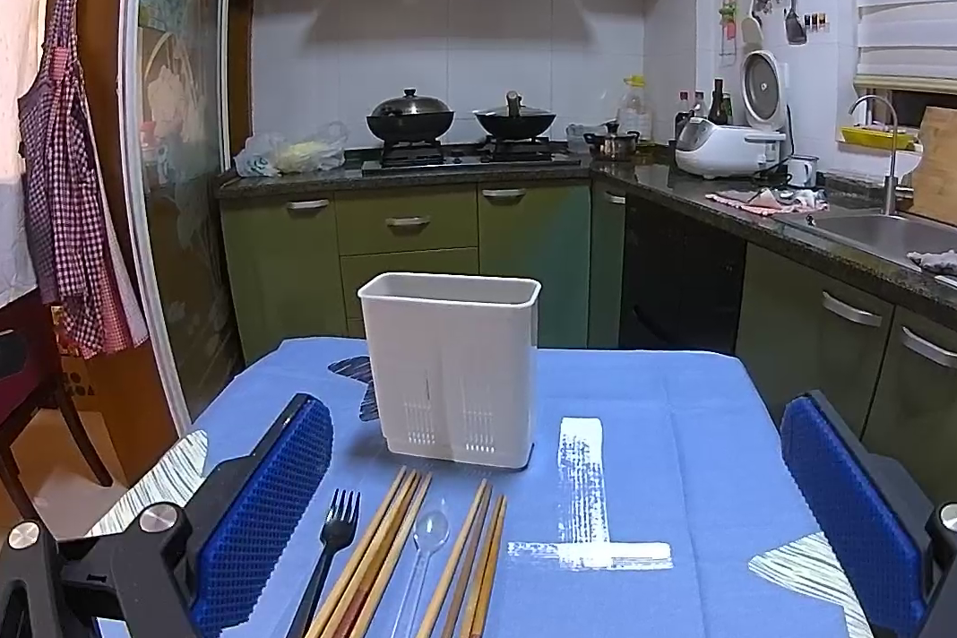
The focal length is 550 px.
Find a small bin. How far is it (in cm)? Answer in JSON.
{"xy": [452, 343], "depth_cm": 42.6}
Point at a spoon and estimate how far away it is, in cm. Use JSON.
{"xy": [431, 529], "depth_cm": 38.0}
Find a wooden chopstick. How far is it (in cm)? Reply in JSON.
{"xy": [481, 493], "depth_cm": 42.3}
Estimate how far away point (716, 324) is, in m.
1.222
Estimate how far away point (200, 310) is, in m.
1.407
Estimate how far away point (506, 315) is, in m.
0.413
